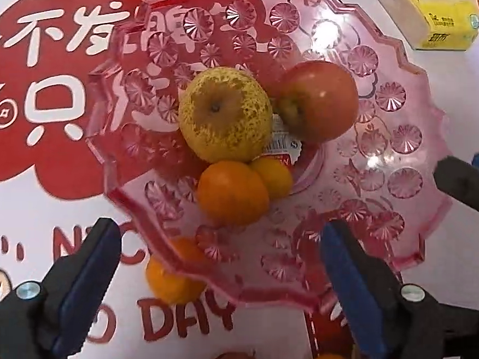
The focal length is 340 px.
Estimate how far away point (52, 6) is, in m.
0.327
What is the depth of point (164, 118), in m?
0.249
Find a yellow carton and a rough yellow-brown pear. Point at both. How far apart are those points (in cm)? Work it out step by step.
Yellow carton: at (436, 12), depth ≈ 34.9 cm
Rough yellow-brown pear: at (226, 116), depth ≈ 22.0 cm
Gap across the image ≈ 31.7 cm
Depth gap = 34.9 − 22.0 = 12.9 cm
Straight-line distance = √(gap across the image² + depth gap²) = √(31.7² + 12.9²) = 34.2 cm
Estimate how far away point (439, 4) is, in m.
0.355
